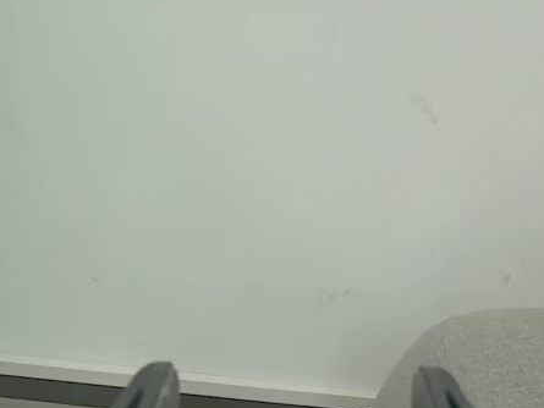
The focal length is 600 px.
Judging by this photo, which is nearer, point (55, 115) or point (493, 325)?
point (493, 325)

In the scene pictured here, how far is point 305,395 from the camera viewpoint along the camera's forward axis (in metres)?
0.740

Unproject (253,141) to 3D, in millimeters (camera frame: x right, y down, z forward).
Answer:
(-19, -63, 649)

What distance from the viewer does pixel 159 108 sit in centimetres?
64.7

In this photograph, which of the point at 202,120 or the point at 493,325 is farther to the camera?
the point at 202,120

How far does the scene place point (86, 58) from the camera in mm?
639

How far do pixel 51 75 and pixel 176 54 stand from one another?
0.428 ft

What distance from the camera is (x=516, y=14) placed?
1.917 ft

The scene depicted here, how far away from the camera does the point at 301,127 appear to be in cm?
63.9

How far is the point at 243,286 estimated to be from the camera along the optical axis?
706 millimetres

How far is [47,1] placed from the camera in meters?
0.625

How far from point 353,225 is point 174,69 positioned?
0.243 meters

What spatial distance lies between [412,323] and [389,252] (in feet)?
0.319

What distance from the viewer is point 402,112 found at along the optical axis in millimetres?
624

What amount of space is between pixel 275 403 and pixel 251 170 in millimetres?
310

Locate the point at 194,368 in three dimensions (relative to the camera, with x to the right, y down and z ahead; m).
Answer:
(-0.102, 0.210, 0.749)

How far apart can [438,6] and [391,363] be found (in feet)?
1.309

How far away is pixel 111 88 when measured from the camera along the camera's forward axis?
64.5 centimetres

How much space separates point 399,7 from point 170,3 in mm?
213

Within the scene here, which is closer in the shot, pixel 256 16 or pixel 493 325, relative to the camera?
pixel 493 325

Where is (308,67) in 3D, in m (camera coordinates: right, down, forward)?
(0.036, -0.129, 0.620)
